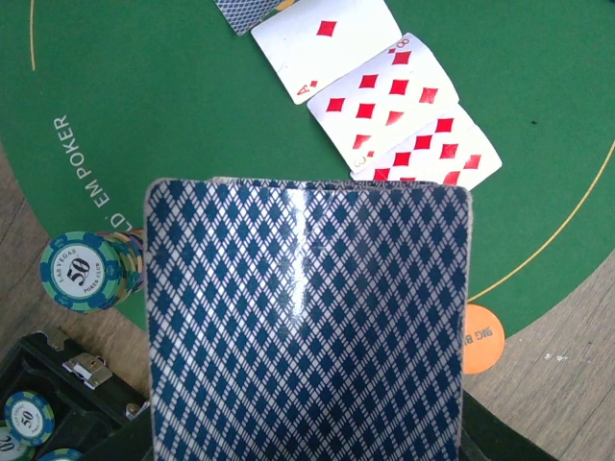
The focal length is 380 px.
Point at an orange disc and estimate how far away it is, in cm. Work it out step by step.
Pixel: (482, 336)
Edge pixels: (482, 372), (486, 308)
Apparent size = sqrt((486 - 482)**2 + (372 - 308)**2) = 64 px
Real size ~ 4.4 cm
Depth = focal length * real size / apparent size = 380 * 4.4 / 64 = 26.1 cm
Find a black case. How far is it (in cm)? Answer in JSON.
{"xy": [38, 385], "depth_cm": 26.0}
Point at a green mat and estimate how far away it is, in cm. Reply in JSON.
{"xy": [145, 96], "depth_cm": 26.4}
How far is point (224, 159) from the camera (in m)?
0.26
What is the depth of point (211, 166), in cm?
26.3
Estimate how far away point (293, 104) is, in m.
0.26
